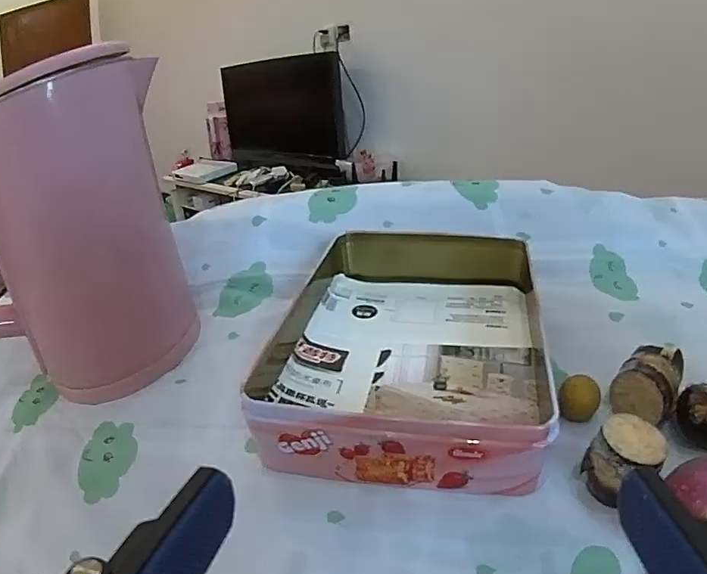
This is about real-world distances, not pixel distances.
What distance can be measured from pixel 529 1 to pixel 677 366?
139.7cm

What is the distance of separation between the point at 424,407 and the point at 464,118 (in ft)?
4.764

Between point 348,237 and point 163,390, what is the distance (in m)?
0.186

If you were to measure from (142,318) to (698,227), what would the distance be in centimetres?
50.0

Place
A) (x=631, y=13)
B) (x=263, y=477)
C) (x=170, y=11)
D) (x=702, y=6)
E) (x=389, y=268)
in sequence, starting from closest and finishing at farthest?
(x=263, y=477) < (x=389, y=268) < (x=702, y=6) < (x=631, y=13) < (x=170, y=11)

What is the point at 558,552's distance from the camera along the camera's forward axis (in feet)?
0.542

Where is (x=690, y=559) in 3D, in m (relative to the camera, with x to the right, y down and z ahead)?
(0.060, 0.049, 0.056)

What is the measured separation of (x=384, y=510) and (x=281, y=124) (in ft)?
6.382

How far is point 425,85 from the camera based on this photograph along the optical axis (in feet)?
5.096

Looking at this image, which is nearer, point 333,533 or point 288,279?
point 333,533

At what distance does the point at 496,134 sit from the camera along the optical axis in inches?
57.08

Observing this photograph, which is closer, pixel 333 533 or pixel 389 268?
pixel 333 533

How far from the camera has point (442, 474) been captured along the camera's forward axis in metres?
0.200

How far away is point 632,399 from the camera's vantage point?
0.721ft

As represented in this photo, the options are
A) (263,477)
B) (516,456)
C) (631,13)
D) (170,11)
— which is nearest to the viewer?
(516,456)

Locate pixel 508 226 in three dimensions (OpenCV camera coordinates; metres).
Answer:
(0.137, -0.056, 0.397)

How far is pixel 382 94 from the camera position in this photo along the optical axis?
1694mm

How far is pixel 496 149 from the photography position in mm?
1473

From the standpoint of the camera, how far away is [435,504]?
0.658ft

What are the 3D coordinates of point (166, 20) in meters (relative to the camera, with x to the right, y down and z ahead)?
(-1.291, -1.767, 2.519)

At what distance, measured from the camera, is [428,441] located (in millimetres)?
191

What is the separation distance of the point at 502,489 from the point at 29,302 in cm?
31.5
